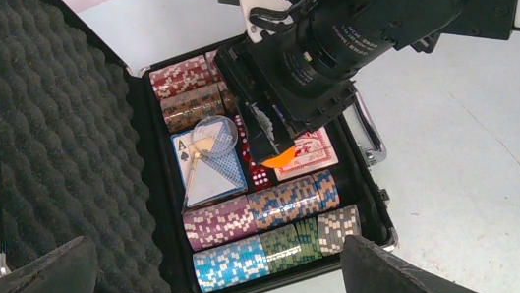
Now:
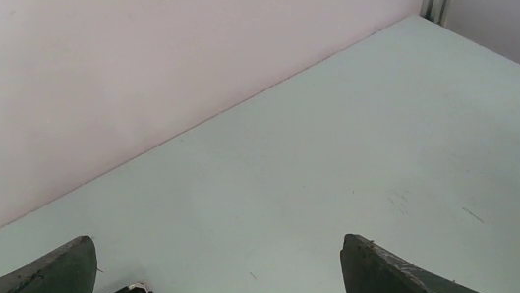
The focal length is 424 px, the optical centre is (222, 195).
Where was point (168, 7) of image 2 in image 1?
out of view
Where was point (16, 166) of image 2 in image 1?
out of view
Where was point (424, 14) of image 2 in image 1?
out of view
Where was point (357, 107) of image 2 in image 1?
out of view
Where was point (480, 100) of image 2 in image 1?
out of view
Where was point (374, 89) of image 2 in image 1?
out of view
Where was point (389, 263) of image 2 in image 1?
on the gripper
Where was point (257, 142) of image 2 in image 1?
out of view
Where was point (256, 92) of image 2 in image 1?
out of view
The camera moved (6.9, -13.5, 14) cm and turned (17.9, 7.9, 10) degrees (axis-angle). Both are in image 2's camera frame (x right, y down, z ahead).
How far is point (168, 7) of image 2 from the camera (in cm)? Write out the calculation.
Match in image 1: out of view, so can't triangulate
Depth ≈ 46.7 cm
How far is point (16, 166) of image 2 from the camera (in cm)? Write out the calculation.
Match in image 1: out of view, so can't triangulate
Depth ≈ 49.2 cm
